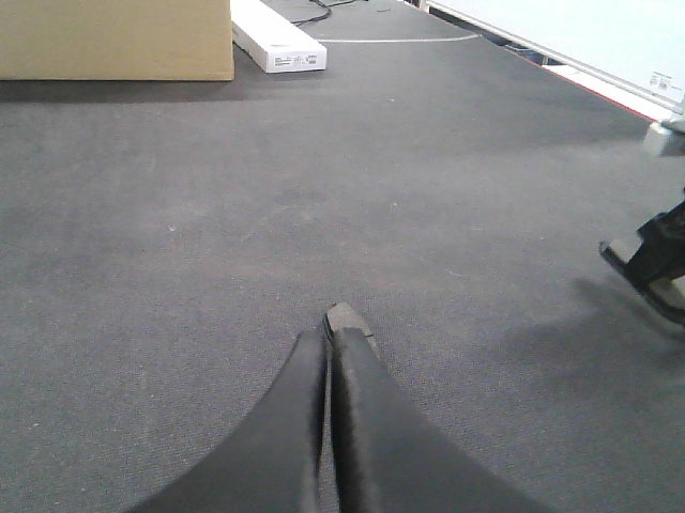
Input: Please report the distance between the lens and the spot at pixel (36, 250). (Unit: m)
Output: 0.547 m
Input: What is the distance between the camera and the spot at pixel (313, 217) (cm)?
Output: 63.9 cm
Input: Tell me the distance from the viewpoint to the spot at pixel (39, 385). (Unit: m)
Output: 0.404 m
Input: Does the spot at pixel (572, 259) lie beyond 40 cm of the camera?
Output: yes
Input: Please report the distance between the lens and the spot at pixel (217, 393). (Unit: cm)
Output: 41.0 cm
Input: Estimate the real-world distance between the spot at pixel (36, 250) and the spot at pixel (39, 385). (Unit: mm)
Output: 191 mm
